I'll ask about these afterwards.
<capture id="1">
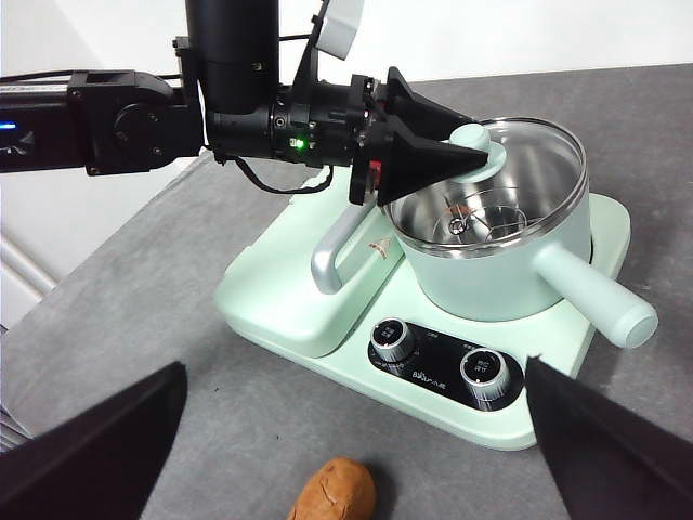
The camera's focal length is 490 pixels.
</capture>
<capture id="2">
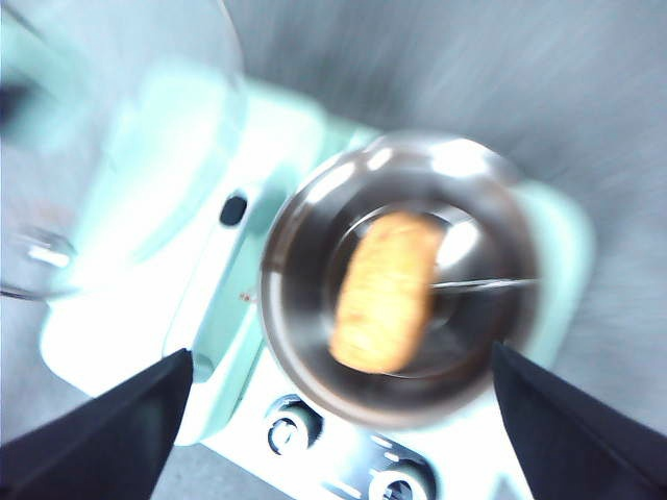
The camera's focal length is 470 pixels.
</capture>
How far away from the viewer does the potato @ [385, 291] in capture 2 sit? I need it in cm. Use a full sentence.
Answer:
Looking through the camera, the potato @ [385, 291] in capture 2 is about 25.4 centimetres away.
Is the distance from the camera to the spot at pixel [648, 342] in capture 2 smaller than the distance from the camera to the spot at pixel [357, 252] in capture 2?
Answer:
no
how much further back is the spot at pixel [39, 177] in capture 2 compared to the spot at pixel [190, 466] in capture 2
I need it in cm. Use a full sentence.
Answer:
The spot at pixel [39, 177] in capture 2 is farther from the camera than the spot at pixel [190, 466] in capture 2 by 6.6 centimetres.
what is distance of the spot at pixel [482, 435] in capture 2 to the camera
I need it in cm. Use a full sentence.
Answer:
Relative to the camera, the spot at pixel [482, 435] in capture 2 sits at a depth of 30.7 centimetres.
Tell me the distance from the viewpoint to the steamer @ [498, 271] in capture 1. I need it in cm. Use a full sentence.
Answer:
The estimated depth of the steamer @ [498, 271] in capture 1 from the camera is 35.4 centimetres.
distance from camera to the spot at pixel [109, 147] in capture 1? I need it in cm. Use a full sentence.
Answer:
The spot at pixel [109, 147] in capture 1 is at a depth of 31.9 centimetres.
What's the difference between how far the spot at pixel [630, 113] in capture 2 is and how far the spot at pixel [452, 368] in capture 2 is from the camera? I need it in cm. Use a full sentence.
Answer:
Behind the spot at pixel [452, 368] in capture 2, at a greater camera distance, sits the spot at pixel [630, 113] in capture 2, by 9.0 centimetres.
